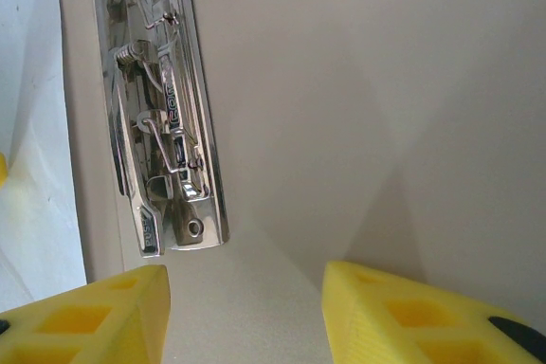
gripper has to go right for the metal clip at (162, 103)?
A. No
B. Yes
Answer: A.
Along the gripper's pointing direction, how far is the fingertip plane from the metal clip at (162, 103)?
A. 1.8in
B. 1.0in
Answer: A.
